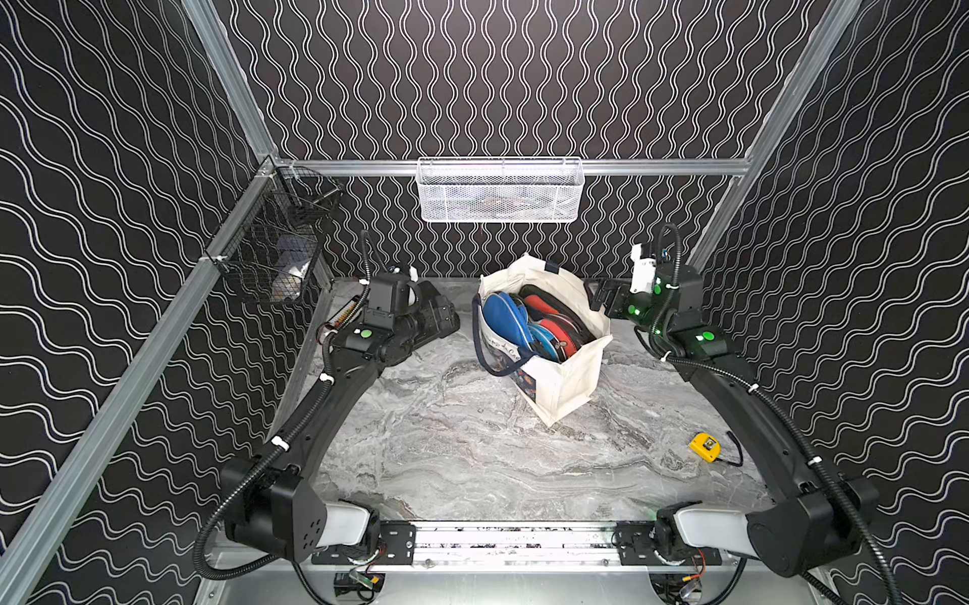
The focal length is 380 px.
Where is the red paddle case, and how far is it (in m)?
(568, 326), 0.883 m
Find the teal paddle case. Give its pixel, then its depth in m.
(544, 346), 0.848 m
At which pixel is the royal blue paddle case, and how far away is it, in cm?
(503, 310), 85.9 cm
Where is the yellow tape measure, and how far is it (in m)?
(702, 446), 0.853 m
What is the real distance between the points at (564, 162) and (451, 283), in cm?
51.1
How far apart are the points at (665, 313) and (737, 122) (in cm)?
64.1
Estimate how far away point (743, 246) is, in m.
0.991
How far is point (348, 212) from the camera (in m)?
1.080
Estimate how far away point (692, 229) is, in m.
1.119
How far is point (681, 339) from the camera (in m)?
0.541
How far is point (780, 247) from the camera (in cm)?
85.8
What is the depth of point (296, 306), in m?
1.091
